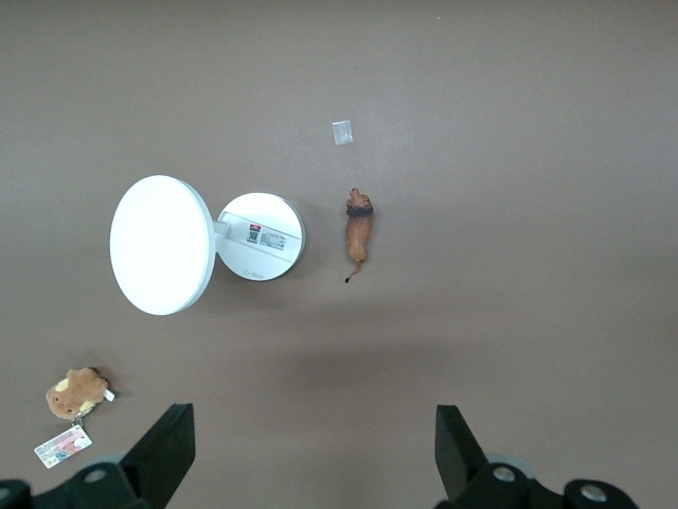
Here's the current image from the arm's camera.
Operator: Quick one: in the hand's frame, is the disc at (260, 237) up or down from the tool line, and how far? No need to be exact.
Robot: Up by 6 cm.
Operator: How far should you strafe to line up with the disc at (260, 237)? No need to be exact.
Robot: Left by 10 cm.
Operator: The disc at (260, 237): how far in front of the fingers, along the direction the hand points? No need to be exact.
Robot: About 39 cm.
